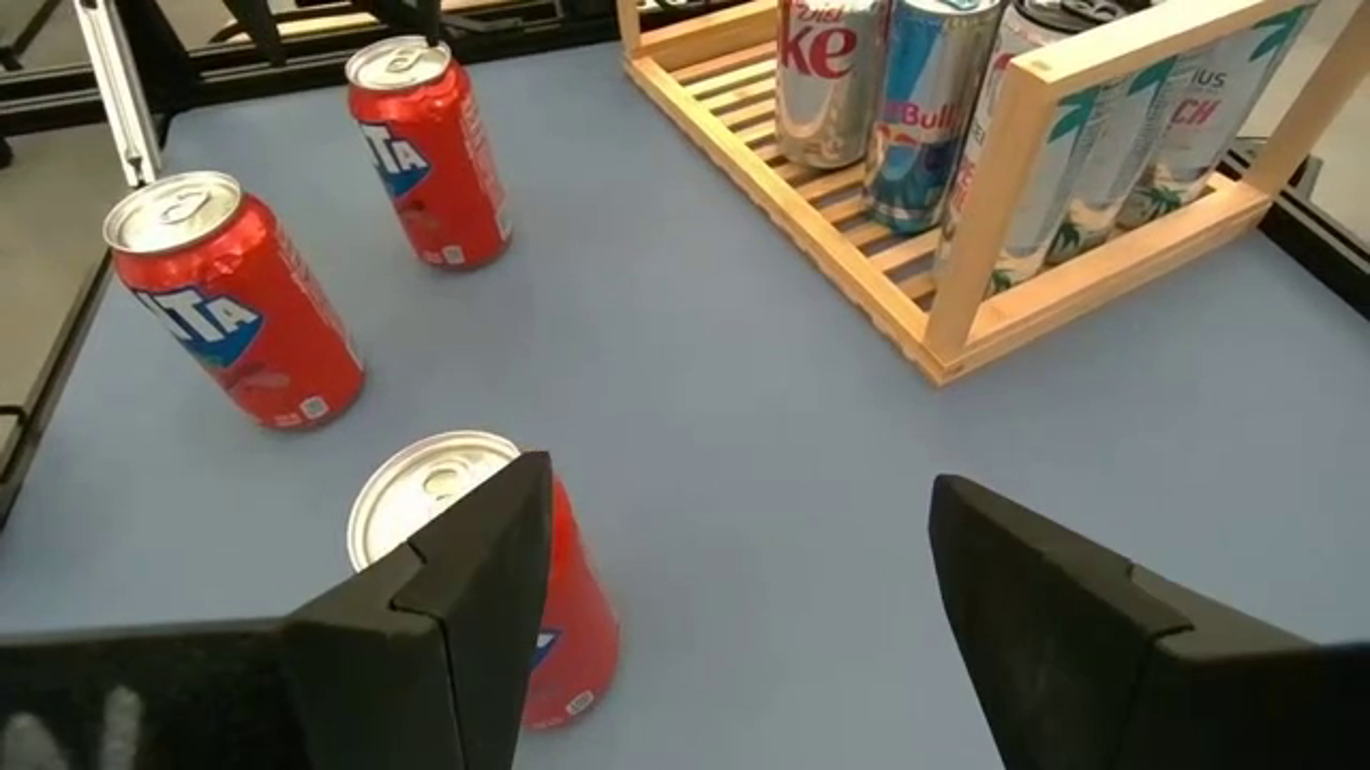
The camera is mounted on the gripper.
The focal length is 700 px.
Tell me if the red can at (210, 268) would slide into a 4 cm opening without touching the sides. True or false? false
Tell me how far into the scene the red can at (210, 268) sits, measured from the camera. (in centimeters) 28.4 cm
